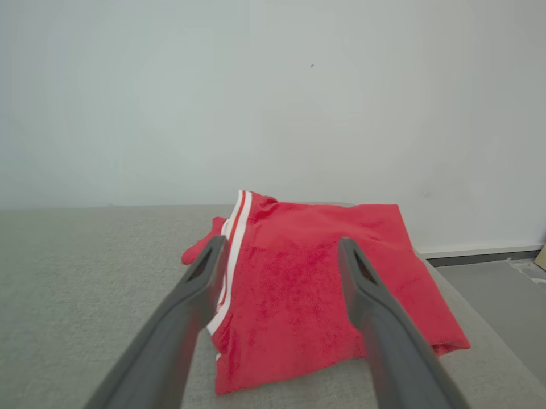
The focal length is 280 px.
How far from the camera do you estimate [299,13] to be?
50.0 cm

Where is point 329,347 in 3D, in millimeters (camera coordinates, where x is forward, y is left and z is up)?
(208, -42, -107)

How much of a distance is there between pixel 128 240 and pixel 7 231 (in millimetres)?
164

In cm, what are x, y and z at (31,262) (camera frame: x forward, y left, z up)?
(30.6, 25.9, -6.2)

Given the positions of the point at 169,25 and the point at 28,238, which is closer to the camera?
the point at 28,238

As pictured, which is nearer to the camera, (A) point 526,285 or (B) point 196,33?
(B) point 196,33

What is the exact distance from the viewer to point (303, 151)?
0.627 m

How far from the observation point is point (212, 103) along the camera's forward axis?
545 millimetres

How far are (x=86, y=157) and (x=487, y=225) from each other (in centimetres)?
109.3

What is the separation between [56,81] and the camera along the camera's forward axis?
0.483m

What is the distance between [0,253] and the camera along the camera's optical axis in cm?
32.1

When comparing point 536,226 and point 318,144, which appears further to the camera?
point 536,226

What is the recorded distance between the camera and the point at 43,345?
0.723ft

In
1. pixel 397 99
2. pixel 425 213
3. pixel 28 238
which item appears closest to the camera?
pixel 28 238

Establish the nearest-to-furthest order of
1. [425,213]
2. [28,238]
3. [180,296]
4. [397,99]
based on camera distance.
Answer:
1. [180,296]
2. [28,238]
3. [397,99]
4. [425,213]

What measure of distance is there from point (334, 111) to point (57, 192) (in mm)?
589

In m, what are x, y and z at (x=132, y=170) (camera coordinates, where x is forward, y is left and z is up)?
(0.578, 0.282, 0.069)

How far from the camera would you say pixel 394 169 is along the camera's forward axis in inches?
27.46

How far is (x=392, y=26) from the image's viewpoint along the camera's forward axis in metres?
0.536

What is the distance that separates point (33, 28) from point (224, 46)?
0.300 m

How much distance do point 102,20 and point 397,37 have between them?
1.754 ft

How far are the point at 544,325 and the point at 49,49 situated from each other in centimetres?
125.9

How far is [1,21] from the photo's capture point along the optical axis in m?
0.430
